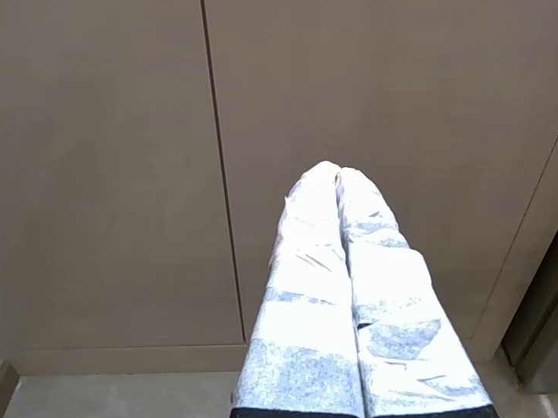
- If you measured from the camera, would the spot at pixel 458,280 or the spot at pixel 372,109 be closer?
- The spot at pixel 372,109
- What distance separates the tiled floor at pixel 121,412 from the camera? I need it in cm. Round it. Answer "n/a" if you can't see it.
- Approximately 106 cm
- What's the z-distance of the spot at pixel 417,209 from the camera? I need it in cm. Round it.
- Approximately 78 cm
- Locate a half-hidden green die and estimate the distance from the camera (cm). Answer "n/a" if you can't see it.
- n/a
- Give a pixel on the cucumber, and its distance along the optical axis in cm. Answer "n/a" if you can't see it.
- n/a
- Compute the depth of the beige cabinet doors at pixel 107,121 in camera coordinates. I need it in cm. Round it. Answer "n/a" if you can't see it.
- Approximately 65 cm
